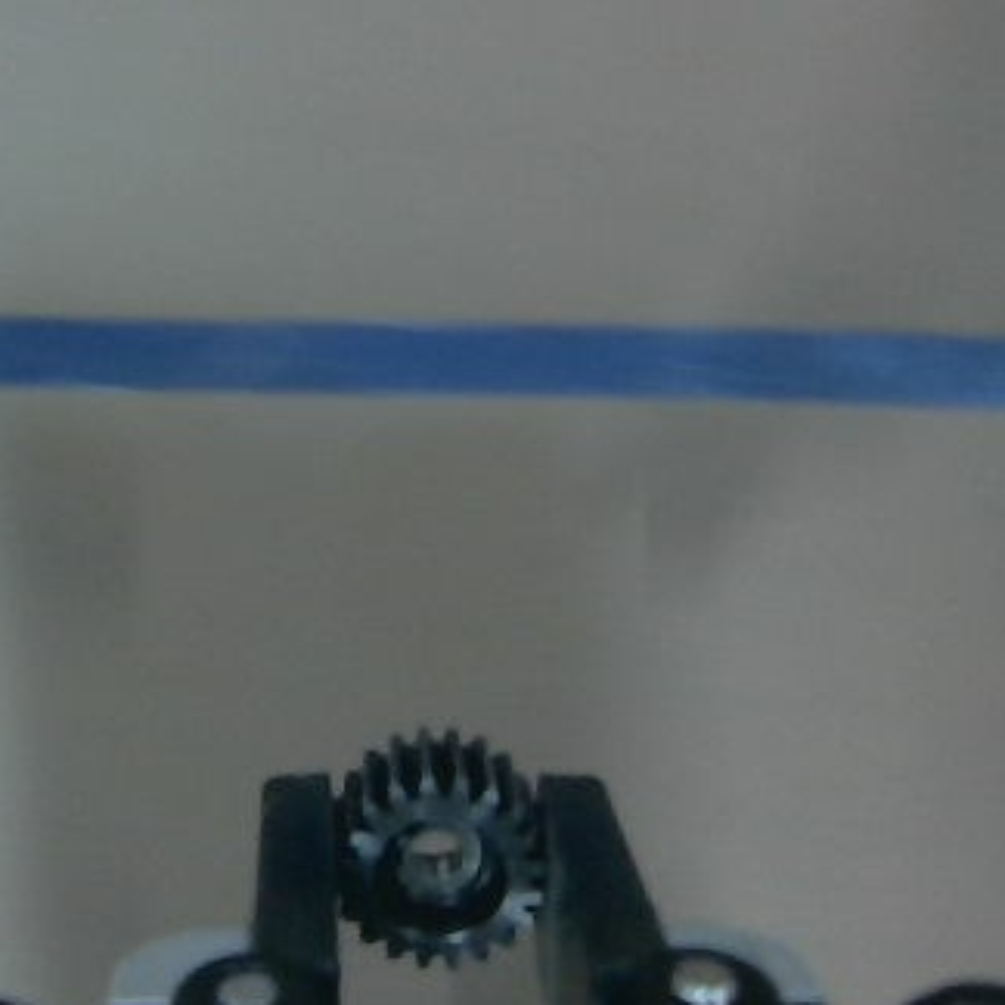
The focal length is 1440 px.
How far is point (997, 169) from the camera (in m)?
0.192
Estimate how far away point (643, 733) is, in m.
0.215
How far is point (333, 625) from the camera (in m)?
0.215
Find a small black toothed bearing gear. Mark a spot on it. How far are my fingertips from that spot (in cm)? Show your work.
Where the fingertips would meet: pixel (433, 866), depth ~ 16.0 cm
Small black toothed bearing gear: pixel (442, 826), depth ~ 14.4 cm
Forward = object depth - fingertip depth = 14.4 - 16.0 = -1.6 cm
Right of the fingertips ~ 0.0 cm
Down from the fingertips ~ -1.0 cm
Total distance = sqrt(forward**2 + right**2 + down**2) = sqrt((-1.6)**2 + 0.0**2 + (-1.0)**2) = 1.9 cm
